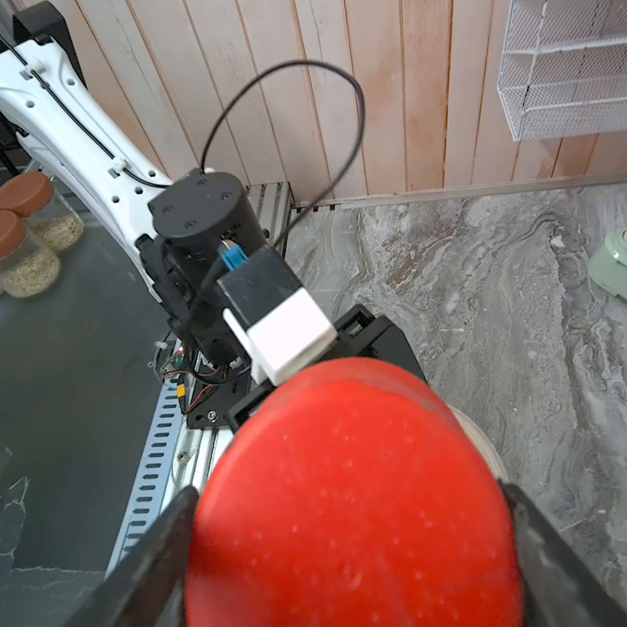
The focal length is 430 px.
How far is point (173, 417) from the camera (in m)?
0.52
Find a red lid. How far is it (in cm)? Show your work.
Location: (354, 549)
Endpoints: (198, 506), (506, 504)
Size in pixels = √((506 - 198)² + (506 - 504)²) = 308 px
Physical size ≈ 5.6 cm
Distance = focal length × physical size / size in pixels = 430 × 5.6 / 308 = 7.8 cm
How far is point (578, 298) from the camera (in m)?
0.54
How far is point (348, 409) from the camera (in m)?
0.08
